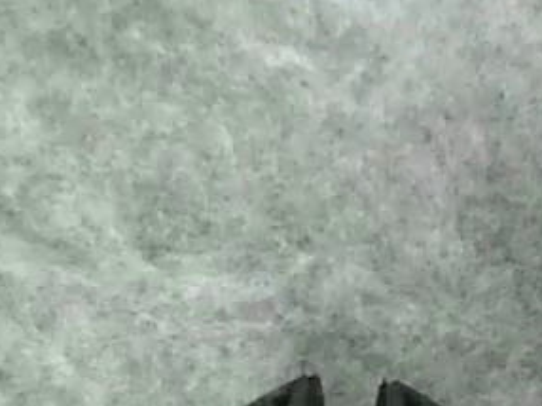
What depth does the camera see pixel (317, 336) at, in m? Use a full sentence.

Along the camera's viewing axis, pixel (317, 336) is 0.127 metres out.

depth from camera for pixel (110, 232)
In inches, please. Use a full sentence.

The range from the camera to pixel (110, 232) is 5.0 inches.

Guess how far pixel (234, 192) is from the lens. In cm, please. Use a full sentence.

Pixel (234, 192) appears at a camera distance of 12.8 centimetres.

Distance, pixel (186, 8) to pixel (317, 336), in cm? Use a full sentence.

The vector from pixel (186, 8) to pixel (317, 336) has a length of 5.1 centimetres.

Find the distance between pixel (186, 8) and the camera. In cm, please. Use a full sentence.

The camera sees pixel (186, 8) at a depth of 12.8 centimetres.

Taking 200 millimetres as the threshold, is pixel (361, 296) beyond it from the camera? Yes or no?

no

